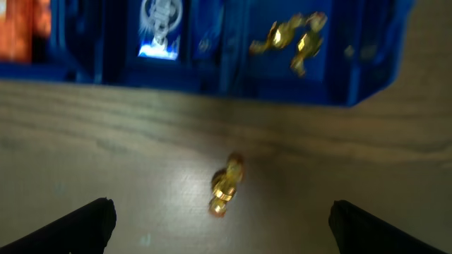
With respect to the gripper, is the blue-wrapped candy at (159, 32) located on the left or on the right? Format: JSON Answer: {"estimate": "left"}
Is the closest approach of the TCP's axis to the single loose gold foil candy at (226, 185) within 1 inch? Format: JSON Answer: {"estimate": false}
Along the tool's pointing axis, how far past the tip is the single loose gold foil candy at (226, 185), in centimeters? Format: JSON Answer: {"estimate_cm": 8.9}
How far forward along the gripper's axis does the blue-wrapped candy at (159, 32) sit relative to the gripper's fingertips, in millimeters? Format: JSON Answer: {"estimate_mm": 119}
